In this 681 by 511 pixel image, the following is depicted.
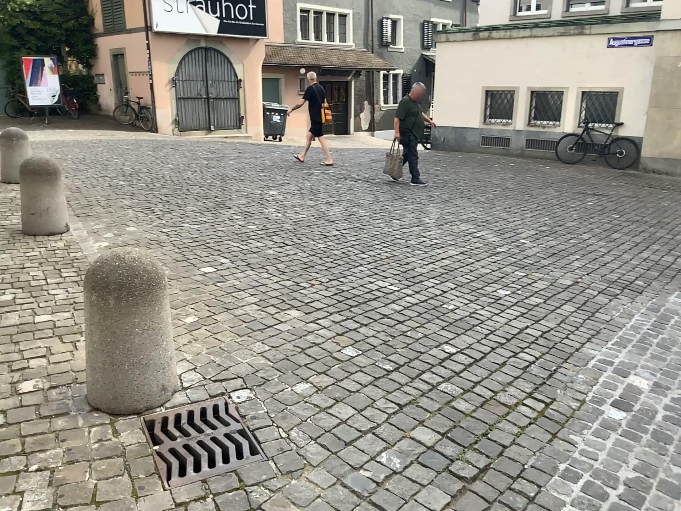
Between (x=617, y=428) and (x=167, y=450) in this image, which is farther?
(x=617, y=428)

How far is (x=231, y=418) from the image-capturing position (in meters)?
2.49

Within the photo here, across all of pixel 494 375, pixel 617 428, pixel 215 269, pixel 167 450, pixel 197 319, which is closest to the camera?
pixel 167 450

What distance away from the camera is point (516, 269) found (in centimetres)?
497

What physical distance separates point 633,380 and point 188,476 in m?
2.42

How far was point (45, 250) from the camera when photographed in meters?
4.65

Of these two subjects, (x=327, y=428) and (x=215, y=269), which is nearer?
(x=327, y=428)

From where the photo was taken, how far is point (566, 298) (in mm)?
4328

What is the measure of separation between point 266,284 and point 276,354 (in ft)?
3.63

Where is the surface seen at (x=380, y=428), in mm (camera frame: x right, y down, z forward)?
(197, 746, 2449)

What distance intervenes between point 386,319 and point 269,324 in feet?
2.50

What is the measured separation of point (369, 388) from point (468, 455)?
0.60m

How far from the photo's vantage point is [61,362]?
2842mm

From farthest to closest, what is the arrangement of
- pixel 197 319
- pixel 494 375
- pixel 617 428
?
1. pixel 197 319
2. pixel 494 375
3. pixel 617 428

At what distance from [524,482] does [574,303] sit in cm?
235

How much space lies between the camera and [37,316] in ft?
11.0

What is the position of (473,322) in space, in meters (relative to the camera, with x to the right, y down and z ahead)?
(0.91, 0.44, 3.73)

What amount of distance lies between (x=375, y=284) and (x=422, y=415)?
5.90 feet

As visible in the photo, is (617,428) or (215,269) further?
(215,269)

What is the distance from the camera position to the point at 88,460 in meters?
2.14

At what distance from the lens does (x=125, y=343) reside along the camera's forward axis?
2396 millimetres

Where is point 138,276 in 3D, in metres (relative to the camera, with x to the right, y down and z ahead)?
(-0.82, 0.09, 2.37)

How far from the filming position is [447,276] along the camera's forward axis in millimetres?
4633
